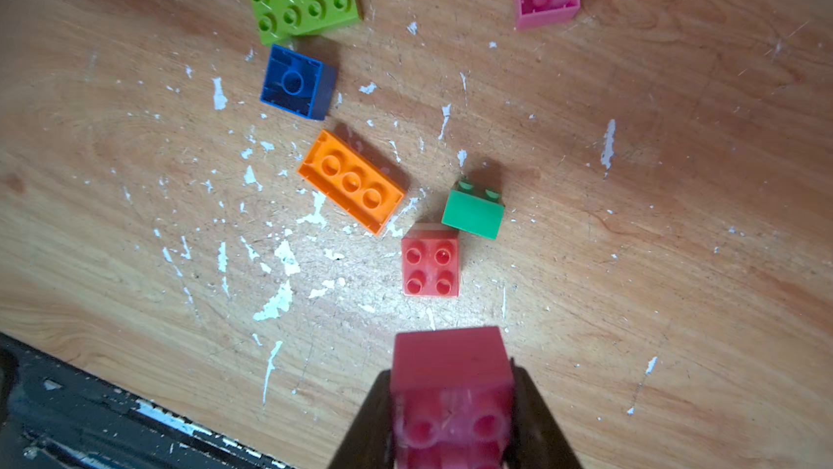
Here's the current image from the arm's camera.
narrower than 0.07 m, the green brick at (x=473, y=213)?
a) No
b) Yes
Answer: b
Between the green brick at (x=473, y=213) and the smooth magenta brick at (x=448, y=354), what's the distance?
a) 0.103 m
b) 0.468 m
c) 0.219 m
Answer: a
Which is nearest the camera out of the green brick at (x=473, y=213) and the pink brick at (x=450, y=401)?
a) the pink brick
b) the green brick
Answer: a
